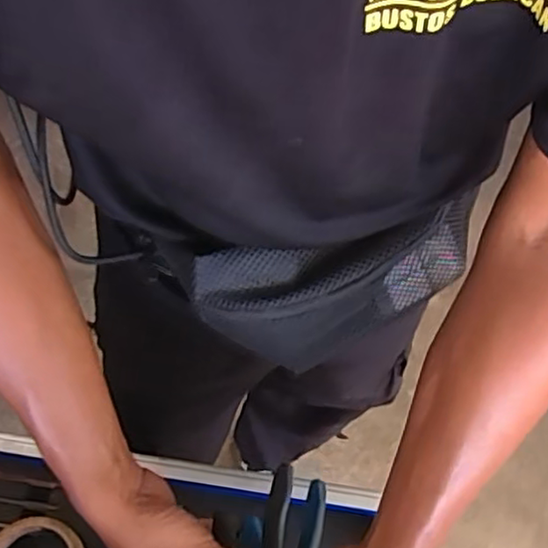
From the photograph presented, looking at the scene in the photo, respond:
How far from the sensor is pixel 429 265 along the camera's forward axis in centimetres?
48.9

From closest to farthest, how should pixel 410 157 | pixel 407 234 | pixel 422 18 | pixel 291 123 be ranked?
pixel 422 18 < pixel 291 123 < pixel 410 157 < pixel 407 234

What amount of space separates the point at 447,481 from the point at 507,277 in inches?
5.12

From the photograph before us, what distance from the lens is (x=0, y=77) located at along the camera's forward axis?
0.30m

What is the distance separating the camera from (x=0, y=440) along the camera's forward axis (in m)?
0.60

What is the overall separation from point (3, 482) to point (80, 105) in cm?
44.1

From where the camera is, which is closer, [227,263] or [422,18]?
[422,18]

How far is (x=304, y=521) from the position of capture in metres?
0.54

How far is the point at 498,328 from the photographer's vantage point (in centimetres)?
36.7

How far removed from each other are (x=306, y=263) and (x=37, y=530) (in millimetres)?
374

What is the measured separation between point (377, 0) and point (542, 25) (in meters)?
0.07

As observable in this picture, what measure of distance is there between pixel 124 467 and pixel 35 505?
0.20 meters

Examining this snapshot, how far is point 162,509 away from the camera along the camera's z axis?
45.5 cm

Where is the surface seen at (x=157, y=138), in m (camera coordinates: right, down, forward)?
(-0.060, -0.070, 0.326)

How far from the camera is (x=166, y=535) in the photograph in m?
0.45

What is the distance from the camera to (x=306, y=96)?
281mm

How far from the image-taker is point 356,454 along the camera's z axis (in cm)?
135.6

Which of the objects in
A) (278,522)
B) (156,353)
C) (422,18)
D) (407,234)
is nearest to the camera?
(422,18)

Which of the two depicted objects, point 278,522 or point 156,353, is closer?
point 278,522

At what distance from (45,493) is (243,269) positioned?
1.107 feet

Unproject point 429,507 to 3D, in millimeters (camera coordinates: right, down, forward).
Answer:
(96, 144, 400)

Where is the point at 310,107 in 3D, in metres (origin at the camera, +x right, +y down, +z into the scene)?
(0.016, -0.075, 0.289)

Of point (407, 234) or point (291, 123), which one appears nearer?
point (291, 123)
